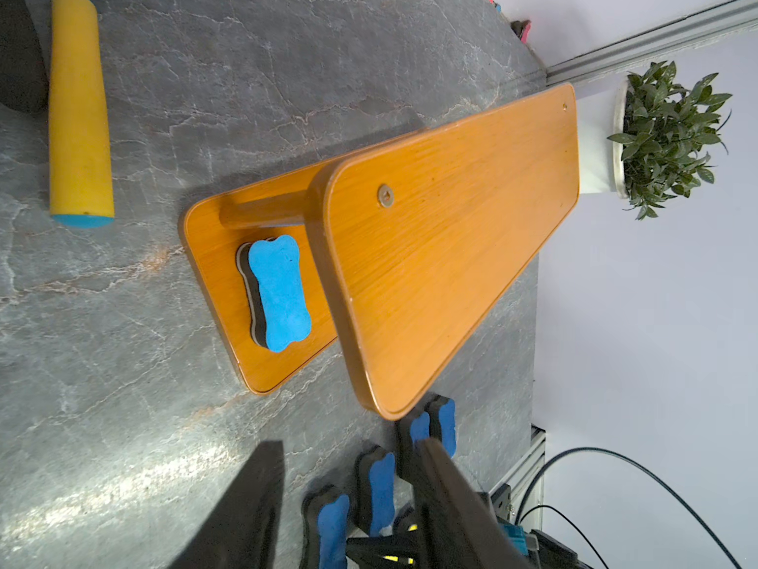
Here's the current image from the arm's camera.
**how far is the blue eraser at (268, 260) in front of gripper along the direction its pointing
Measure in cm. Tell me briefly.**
Approximately 13.3 centimeters.

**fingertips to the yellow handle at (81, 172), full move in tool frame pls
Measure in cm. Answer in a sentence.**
You'd move 12.2 centimeters to the left, 5.6 centimeters up and 9.5 centimeters forward.

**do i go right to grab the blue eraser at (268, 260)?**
no

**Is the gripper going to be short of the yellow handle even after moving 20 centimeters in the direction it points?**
no

